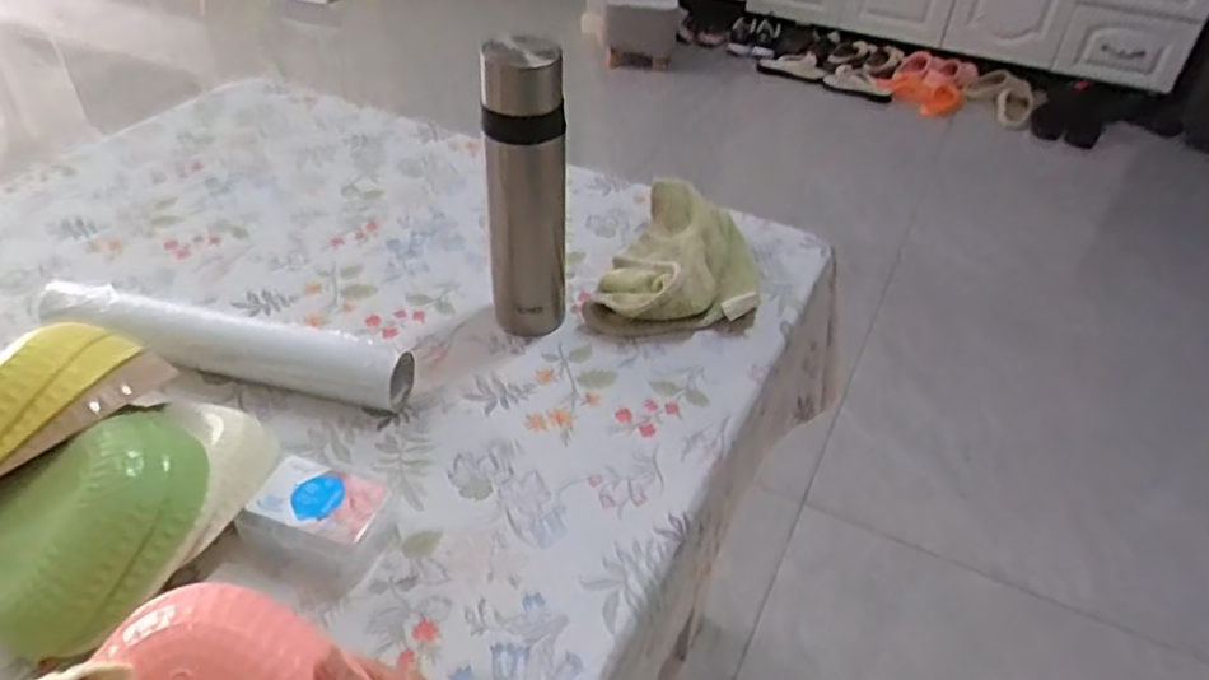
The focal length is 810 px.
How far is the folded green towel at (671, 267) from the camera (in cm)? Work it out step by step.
Endpoints: (582, 305), (758, 304)
Actual span: about 16.5 cm
Span in the image = sqrt((758 - 582)^2 + (305 - 304)^2) = 176 px
Depth = focal length * actual span / span in the image = 810 * 16.5 / 176 = 75.9 cm
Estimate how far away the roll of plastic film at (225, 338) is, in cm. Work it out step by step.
Endpoints: (38, 299), (414, 382)
Actual span: about 30.0 cm
Span in the image = sqrt((414 - 38)^2 + (382 - 299)^2) = 385 px
Depth = focal length * actual span / span in the image = 810 * 30.0 / 385 = 63.1 cm
